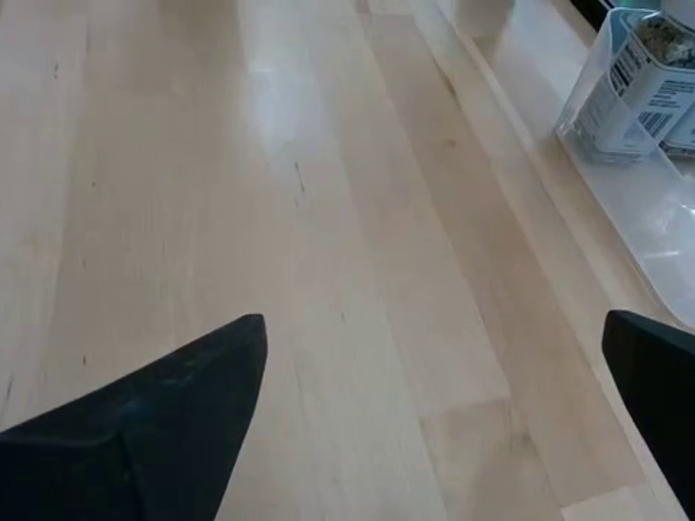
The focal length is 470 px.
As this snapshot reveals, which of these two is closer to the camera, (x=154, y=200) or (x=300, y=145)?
(x=154, y=200)

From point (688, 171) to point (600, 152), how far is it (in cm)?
8.3

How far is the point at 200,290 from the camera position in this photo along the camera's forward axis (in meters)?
0.218

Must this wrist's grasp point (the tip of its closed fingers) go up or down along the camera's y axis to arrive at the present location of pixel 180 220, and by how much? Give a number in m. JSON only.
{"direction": "up", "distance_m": 0.039}

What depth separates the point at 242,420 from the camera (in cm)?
9.6

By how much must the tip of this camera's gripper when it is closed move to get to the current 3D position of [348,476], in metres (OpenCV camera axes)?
(-0.019, 0.064, 0.073)

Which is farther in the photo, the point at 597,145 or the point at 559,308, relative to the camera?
the point at 597,145

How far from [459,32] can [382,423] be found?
0.333 meters

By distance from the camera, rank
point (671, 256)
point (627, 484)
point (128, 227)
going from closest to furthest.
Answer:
point (627, 484) < point (128, 227) < point (671, 256)

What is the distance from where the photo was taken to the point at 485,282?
0.243 meters

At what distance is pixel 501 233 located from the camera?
264 millimetres

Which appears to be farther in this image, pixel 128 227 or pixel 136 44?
pixel 136 44

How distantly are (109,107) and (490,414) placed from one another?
10.18 inches

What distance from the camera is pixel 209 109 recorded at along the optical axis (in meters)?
0.286

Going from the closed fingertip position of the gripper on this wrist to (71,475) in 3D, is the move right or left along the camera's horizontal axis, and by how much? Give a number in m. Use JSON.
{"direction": "left", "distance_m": 0.050}

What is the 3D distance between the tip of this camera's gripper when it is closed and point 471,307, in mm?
132

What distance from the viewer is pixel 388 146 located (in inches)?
11.50

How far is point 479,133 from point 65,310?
257 mm

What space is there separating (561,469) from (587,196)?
7.02 inches

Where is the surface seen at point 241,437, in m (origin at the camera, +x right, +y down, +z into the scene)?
(-0.021, 0.036, 0.096)

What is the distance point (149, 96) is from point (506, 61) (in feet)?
0.877

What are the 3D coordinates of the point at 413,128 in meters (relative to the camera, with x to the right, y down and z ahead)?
(0.043, -0.086, 0.306)

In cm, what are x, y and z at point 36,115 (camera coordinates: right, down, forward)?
(-16.4, -7.7, 26.3)

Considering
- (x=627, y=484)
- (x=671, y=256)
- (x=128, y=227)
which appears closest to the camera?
(x=627, y=484)

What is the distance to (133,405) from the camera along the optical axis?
0.068 m

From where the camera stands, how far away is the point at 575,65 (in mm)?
389

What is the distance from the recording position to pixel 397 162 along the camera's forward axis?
0.934 feet
